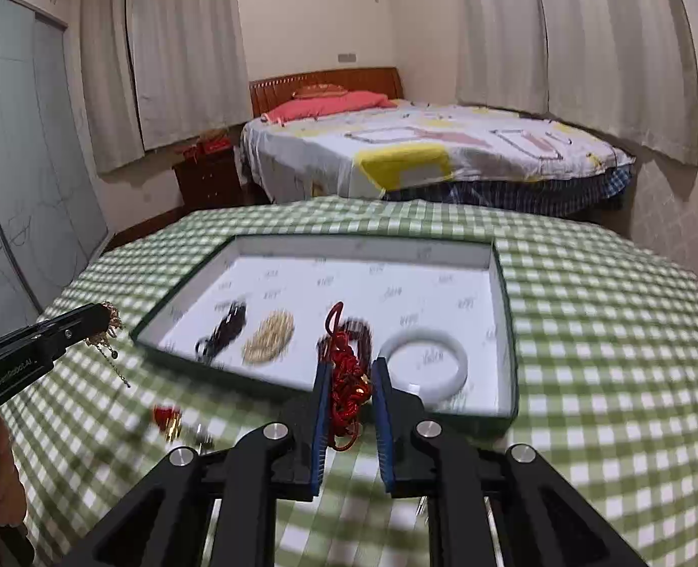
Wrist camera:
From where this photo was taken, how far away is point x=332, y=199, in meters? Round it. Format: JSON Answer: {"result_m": 0.57}
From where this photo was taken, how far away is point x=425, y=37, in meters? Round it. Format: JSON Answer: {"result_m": 1.90}
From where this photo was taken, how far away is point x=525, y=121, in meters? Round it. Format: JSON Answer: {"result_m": 1.19}
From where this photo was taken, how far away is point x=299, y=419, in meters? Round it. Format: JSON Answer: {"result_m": 0.08}
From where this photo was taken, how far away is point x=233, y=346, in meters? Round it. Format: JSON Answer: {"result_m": 0.27}
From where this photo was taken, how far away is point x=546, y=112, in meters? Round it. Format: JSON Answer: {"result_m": 1.29}
